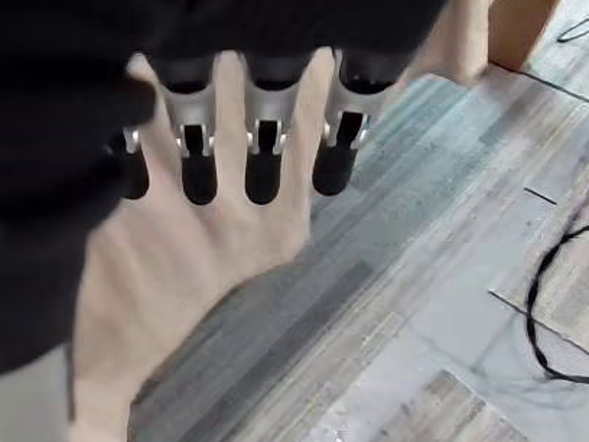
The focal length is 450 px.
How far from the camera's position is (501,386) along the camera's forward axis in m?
0.58

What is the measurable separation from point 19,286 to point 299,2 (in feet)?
0.18

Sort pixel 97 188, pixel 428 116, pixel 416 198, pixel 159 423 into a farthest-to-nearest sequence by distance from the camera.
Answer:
pixel 428 116, pixel 416 198, pixel 159 423, pixel 97 188

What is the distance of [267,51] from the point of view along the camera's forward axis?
0.08m

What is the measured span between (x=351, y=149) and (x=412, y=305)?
1.721 ft

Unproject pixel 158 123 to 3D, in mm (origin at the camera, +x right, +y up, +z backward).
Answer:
(-83, 58, -282)

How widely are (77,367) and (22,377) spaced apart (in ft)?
0.89

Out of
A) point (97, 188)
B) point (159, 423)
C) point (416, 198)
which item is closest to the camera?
point (97, 188)

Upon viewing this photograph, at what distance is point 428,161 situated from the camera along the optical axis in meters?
0.82

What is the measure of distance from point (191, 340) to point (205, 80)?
0.53 meters

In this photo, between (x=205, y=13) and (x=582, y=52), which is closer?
(x=205, y=13)

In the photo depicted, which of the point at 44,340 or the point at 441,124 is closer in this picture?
the point at 44,340

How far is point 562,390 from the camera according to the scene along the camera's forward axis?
0.57m

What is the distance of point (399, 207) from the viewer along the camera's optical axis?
29.53 inches

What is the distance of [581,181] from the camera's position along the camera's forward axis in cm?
78.2

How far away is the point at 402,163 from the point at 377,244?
0.18 metres

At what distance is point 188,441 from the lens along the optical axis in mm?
547

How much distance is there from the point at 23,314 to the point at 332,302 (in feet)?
1.99

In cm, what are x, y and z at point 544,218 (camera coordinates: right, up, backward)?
(37.8, -0.1, -73.2)

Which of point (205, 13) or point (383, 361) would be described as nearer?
point (205, 13)

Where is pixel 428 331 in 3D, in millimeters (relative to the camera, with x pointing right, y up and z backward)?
(183, -153, -622)

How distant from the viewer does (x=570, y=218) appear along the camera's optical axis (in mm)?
731

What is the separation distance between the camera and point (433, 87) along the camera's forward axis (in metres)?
0.94
